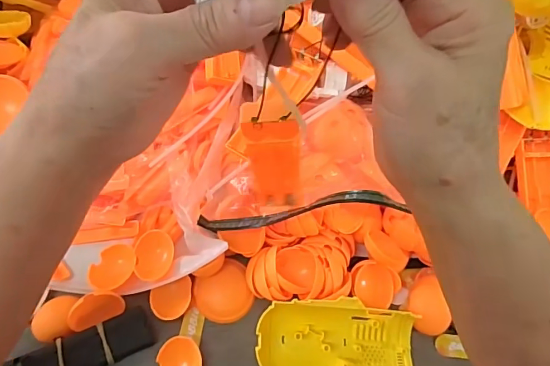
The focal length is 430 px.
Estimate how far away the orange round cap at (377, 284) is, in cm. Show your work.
Opposite edges: (373, 261), (373, 308)
True size: about 4.2 cm
Size in the image = 308 - 261 = 47 px
Depth = focal length * true size / size in the image = 430 * 4.2 / 47 = 38.4 cm
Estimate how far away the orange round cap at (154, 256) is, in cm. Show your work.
Opposite edges: (154, 229), (154, 282)
True size: about 4.6 cm
Size in the image = 282 - 229 = 53 px
Depth = focal length * true size / size in the image = 430 * 4.6 / 53 = 37.3 cm
